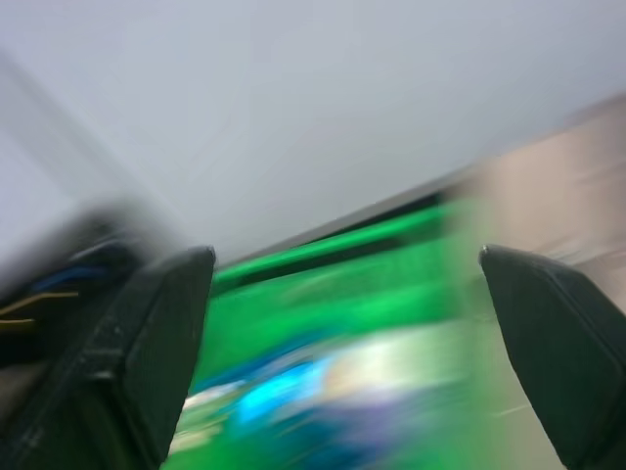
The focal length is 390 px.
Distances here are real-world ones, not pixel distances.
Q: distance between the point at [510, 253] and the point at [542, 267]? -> 1.4 centimeters
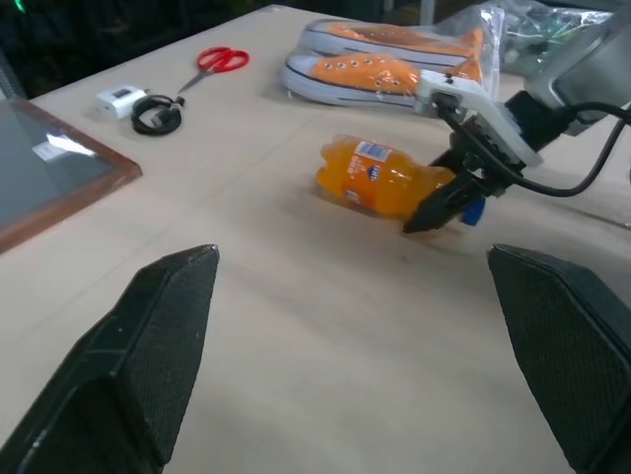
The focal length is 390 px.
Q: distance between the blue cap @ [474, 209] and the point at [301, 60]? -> 34.7 centimeters
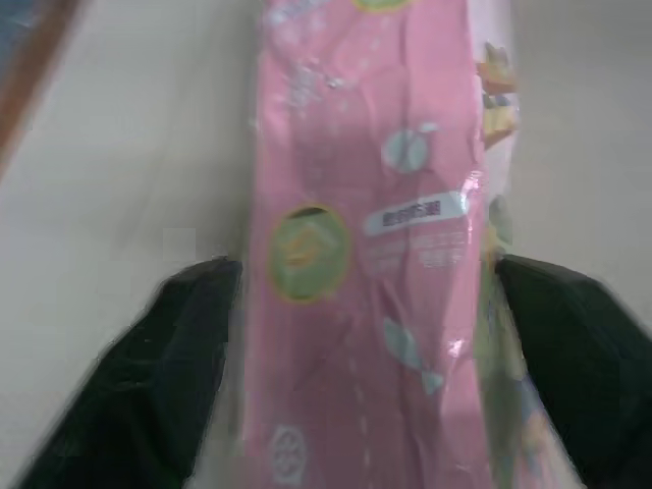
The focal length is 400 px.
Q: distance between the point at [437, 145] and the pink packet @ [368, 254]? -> 2.8 centimeters
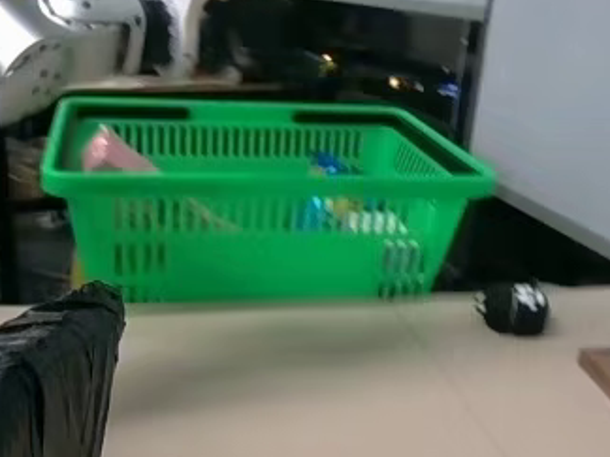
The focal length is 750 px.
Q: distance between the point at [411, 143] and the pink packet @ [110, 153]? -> 33.8 centimeters
